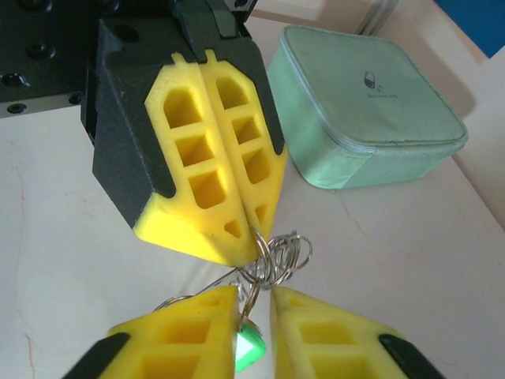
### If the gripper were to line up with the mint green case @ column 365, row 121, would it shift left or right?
right

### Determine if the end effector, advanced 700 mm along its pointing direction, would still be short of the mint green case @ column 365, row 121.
Nope.

